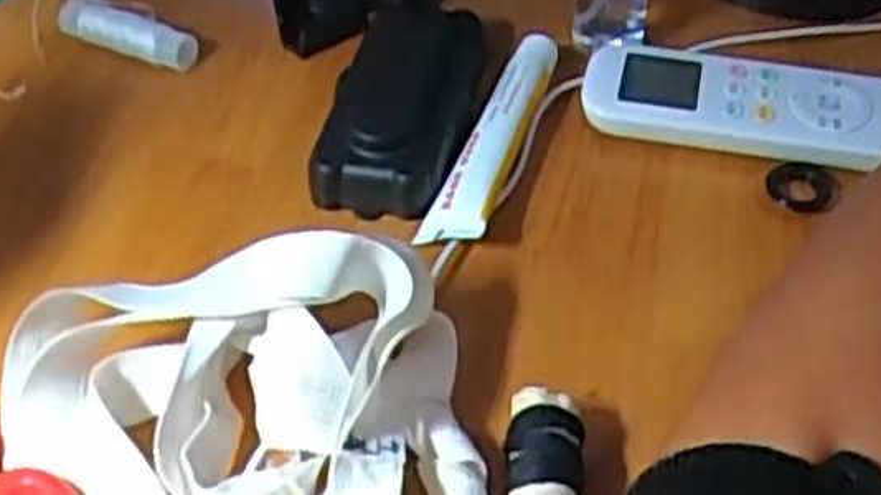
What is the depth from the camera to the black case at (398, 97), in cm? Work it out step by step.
Opposite edges: (443, 10), (364, 218)
Real size parallel to the image plane ≈ 8.9 cm
Apparent size = √((443 - 364)² + (218 - 10)²) = 222 px
Focal length ≈ 1130 px
Distance = focal length · real size / apparent size = 1130 · 8.9 / 222 = 45.3 cm
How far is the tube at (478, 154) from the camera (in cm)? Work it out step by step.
Opposite edges: (554, 40), (445, 242)
Real size parallel to the image plane ≈ 9.1 cm
Apparent size = √((554 - 445)² + (242 - 40)²) = 230 px
Distance = focal length · real size / apparent size = 1130 · 9.1 / 230 = 44.7 cm
